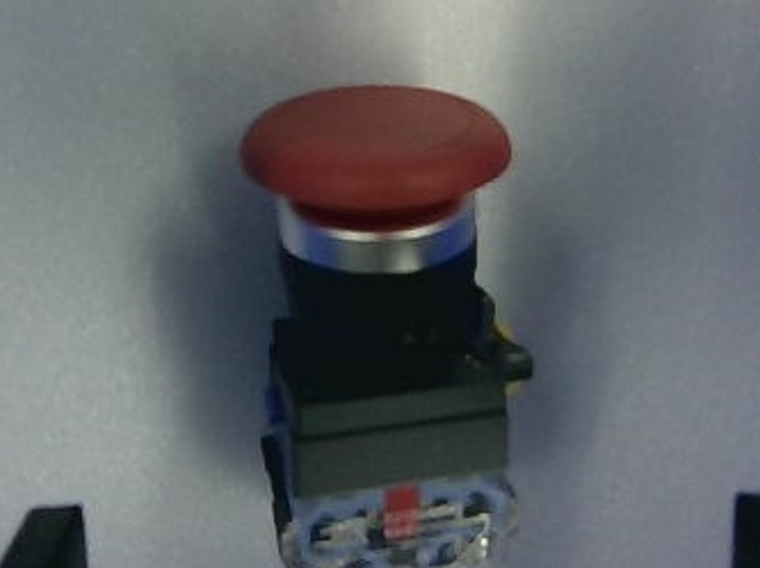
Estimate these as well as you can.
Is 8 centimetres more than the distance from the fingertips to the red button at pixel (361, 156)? yes
